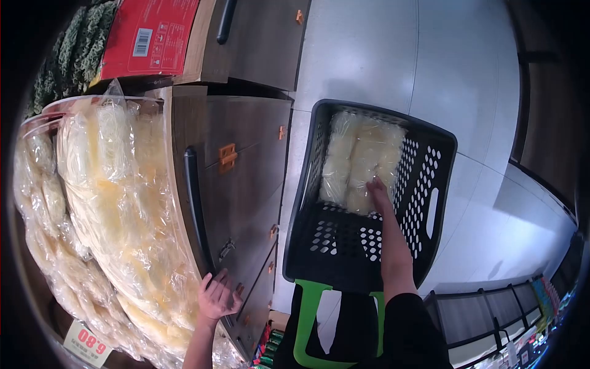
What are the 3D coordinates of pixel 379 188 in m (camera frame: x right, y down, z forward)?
(0.260, -0.010, 0.600)

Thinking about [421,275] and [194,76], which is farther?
[421,275]

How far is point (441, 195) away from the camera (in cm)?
39.1

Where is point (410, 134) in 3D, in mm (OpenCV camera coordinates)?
(423, -220, 626)

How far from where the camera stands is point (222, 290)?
0.35 meters

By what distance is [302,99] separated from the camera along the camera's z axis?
2.779 ft

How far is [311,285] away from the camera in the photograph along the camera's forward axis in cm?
43.1

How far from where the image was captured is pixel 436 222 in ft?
1.30

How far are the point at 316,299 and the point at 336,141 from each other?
0.53 m

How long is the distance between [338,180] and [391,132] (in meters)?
0.28

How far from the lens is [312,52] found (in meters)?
0.73

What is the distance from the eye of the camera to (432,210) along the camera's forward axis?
427 millimetres

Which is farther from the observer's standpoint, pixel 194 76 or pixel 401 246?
pixel 401 246

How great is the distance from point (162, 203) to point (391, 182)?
2.574 ft

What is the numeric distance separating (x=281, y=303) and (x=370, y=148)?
165.7 cm

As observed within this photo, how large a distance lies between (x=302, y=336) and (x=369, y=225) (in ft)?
1.54

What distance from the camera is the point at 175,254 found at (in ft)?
0.95

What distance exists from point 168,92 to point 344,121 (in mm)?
582

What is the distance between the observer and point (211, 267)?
35.1 cm

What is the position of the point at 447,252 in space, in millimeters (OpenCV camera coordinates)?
(998, 424, 966)
